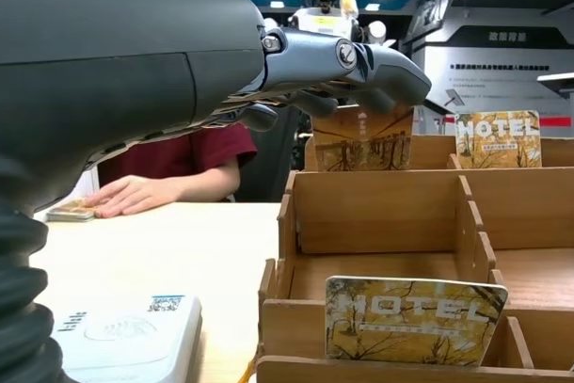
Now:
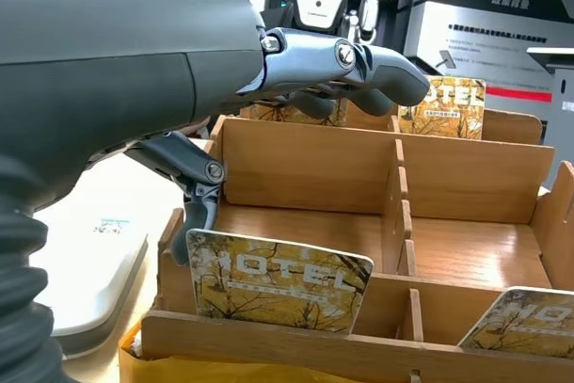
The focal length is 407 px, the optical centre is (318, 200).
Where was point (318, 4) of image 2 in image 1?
hidden
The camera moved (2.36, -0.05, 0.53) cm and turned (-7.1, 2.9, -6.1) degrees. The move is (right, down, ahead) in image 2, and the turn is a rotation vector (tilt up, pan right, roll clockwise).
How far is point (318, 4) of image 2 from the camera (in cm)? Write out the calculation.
Match in image 1: hidden, so can't triangulate
Depth ≈ 197.7 cm
